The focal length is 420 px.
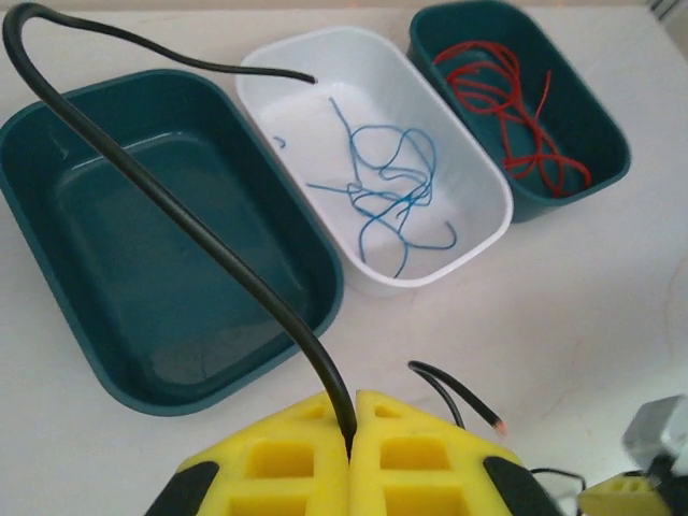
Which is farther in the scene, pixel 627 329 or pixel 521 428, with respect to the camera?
pixel 627 329

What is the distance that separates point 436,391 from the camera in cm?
34.2

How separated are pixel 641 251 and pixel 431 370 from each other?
28.8 cm

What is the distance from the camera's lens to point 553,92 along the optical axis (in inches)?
18.20

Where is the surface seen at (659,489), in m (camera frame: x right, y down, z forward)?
(0.150, 0.110, 0.199)

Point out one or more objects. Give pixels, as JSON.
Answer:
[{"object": "pinched black cable", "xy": [195, 232]}]

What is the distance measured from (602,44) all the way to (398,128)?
386mm

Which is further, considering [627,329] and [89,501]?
[627,329]

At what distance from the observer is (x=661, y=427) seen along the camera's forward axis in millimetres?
201

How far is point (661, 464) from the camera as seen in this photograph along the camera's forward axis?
19.6cm

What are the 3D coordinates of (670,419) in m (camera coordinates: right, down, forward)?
(0.157, 0.078, 0.202)

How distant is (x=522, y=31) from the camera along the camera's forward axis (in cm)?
46.8

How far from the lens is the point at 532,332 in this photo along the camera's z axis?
1.258 ft

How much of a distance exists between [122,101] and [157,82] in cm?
3.1

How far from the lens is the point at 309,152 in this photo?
40.2 cm

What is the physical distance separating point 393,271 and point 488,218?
94 millimetres

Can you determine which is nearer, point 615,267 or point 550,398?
point 550,398

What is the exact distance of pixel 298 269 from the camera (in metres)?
0.35
